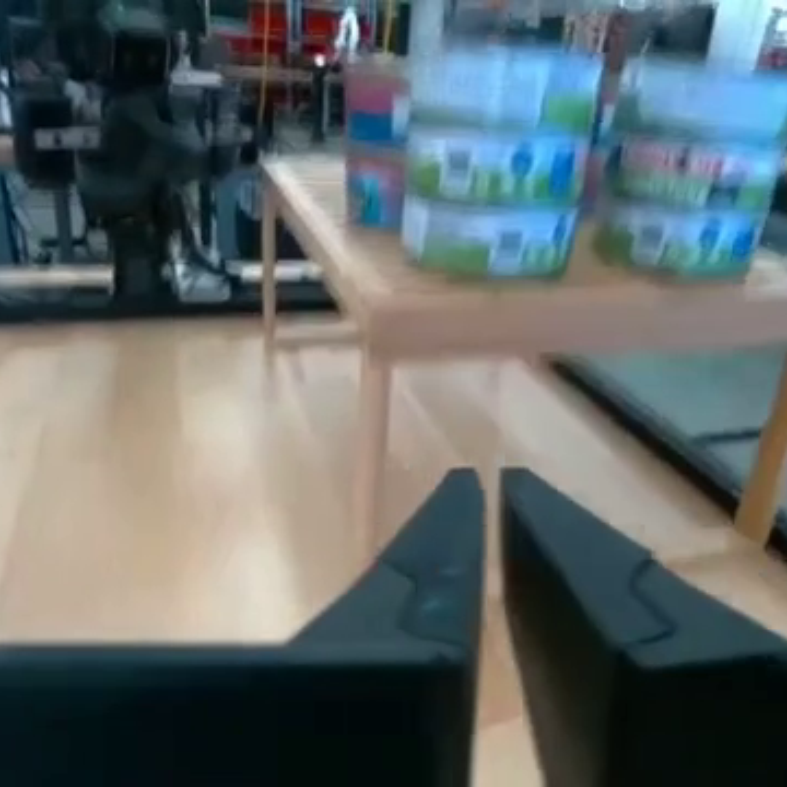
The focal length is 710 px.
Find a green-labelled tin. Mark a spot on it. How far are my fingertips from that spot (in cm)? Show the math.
Where the fingertips would meet: at (485, 513), depth ≈ 10.9 cm
Green-labelled tin: at (468, 241), depth ≈ 31.3 cm
Forward = object depth - fingertip depth = 31.3 - 10.9 = 20.4 cm
Right of the fingertips ≈ 1.3 cm
Down from the fingertips ≈ -8.5 cm
Total distance = √(forward² + right² + down²) = √(20.4² + 1.3² + (-8.5)²) = 22.1 cm
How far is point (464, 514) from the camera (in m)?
0.09
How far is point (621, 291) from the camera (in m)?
0.33
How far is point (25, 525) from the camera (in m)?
0.40
